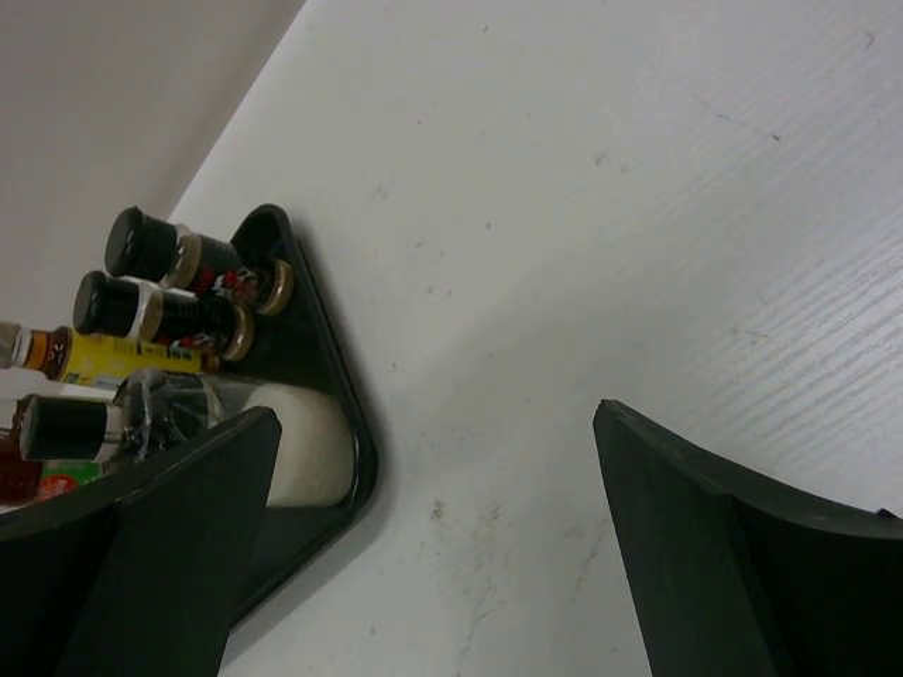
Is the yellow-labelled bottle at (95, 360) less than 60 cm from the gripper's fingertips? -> Yes
